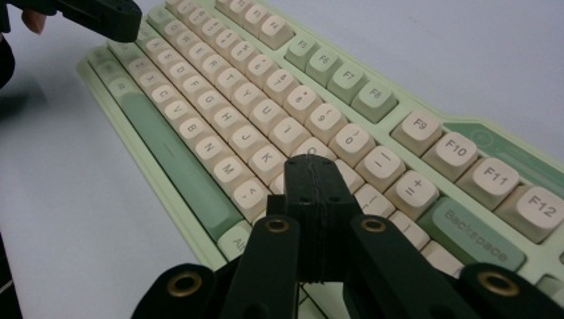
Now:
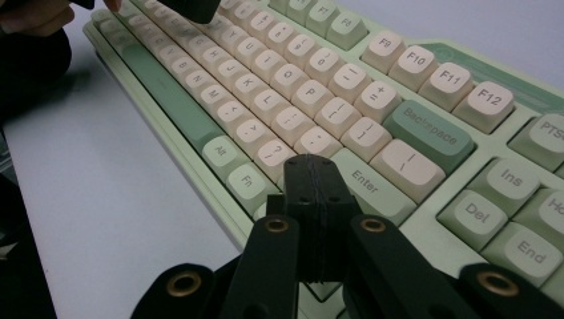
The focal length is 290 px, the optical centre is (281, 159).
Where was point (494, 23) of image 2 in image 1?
[523, 85]
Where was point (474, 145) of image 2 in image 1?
[523, 257]
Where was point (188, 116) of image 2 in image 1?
[200, 194]
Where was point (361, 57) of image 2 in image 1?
[391, 133]
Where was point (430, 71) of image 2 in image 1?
[471, 163]
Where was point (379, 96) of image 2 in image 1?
[416, 191]
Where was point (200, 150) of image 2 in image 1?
[216, 239]
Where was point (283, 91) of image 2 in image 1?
hidden
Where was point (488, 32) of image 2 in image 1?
[518, 96]
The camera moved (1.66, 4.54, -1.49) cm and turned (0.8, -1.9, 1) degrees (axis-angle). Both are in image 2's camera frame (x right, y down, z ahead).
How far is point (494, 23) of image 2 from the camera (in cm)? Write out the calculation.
Same point in image 1: (523, 85)
Lens distortion: small
Without the rotation = (523, 85) rotated by (-0.8, 1.9, -1) degrees = (538, 83)
Parallax in y = 83 − 23 = 60 px
Pixels from centre = 83 − 159 = -76 px
Depth = (focal length × move down − pixels from centre × move ahead) ÷ parallax = (290 × 4.54 − (-76) × (-1.49)) ÷ 60 = (1316.6 − 113.24) ÷ 60 = 1203.36 ÷ 60 = 20.1 cm
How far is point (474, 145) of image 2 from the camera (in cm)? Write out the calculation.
Same point in image 1: (523, 257)
Lens distortion: small
Without the rotation = (523, 257) rotated by (-0.8, 1.9, -1) degrees = (543, 260)
Parallax in y = 260 − 145 = 115 px
Pixels from centre = 260 − 159 = 101 px
Depth = (focal length × move down − pixels from centre × move ahead) ÷ parallax = (290 × 4.54 − 101 × (-1.49)) ÷ 115 = (1316.6 − (-150.49)) ÷ 115 = 1467.09 ÷ 115 = 12.8 cm
